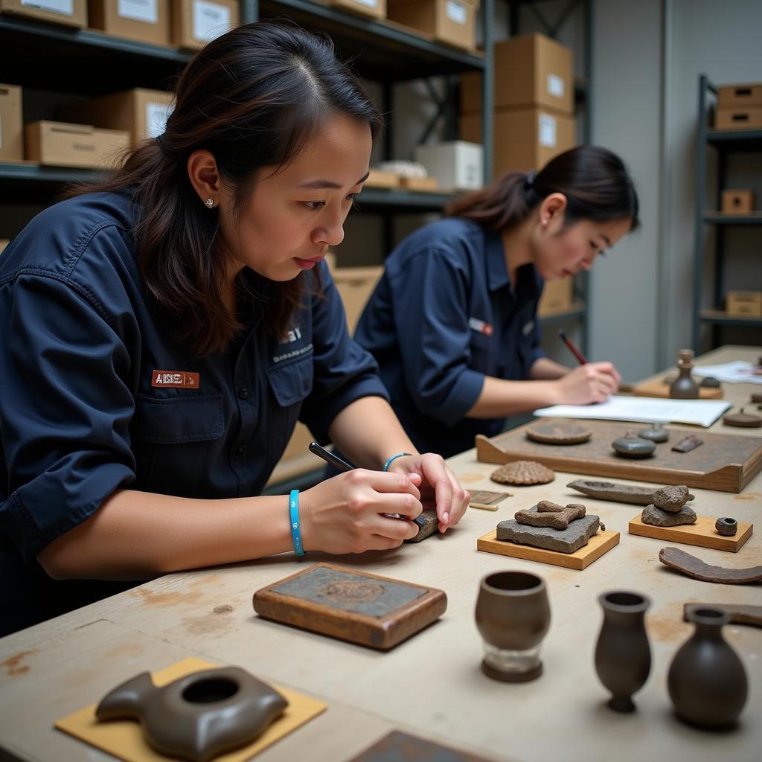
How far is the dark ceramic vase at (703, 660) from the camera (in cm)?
67.7
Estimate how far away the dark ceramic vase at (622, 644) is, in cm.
70.9
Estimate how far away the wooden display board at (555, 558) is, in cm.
109.4
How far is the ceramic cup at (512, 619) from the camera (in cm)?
75.6
